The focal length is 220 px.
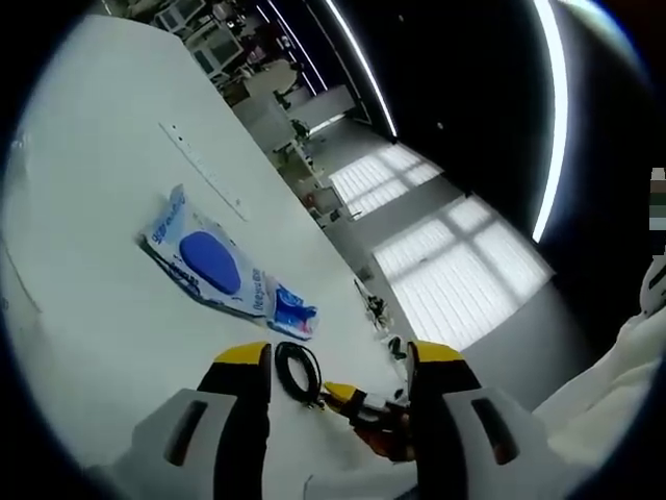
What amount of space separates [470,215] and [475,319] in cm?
142.1

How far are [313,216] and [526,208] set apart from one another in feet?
9.093

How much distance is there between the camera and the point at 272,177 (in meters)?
0.837

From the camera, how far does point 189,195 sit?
286 mm

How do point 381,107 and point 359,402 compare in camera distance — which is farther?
point 381,107

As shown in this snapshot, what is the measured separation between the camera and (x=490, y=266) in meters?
2.068

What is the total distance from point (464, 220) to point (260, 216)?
2.770 m

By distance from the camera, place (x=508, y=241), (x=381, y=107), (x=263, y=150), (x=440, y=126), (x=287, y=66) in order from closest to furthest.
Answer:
1. (x=263, y=150)
2. (x=287, y=66)
3. (x=508, y=241)
4. (x=440, y=126)
5. (x=381, y=107)

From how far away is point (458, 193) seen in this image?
2.864 m

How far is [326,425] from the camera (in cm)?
28.0

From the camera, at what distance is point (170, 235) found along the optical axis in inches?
8.01

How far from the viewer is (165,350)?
0.452 feet

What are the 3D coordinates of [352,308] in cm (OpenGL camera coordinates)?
(5.5, -27.3, -94.4)

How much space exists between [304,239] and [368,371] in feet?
1.752

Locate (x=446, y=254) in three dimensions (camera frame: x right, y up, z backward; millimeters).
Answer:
(1287, -92, -2419)

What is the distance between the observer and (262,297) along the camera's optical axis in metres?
0.323

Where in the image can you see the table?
(82, 188)

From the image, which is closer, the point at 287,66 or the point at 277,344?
the point at 277,344
